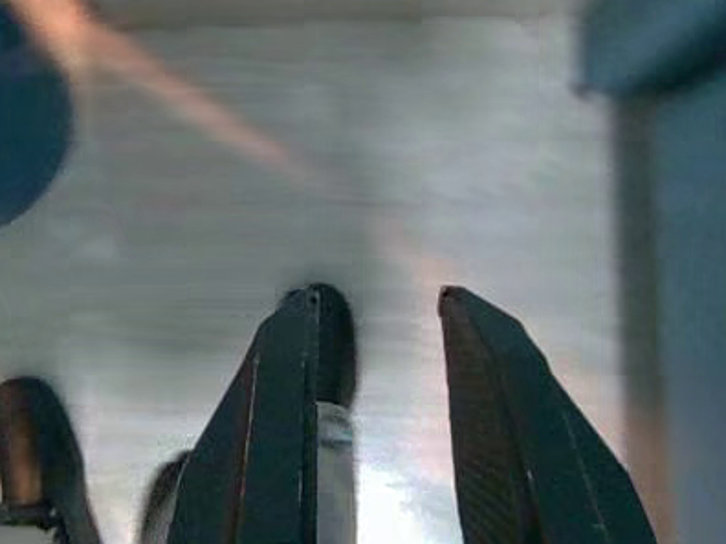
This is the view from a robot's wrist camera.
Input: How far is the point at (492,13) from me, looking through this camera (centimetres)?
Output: The z-distance from the camera to the point at (492,13) is 65.0 centimetres.
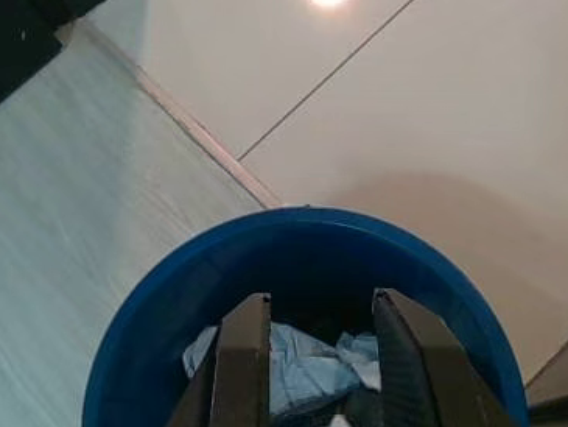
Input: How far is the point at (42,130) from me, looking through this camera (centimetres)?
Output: The z-distance from the camera to the point at (42,130) is 87.8 centimetres.
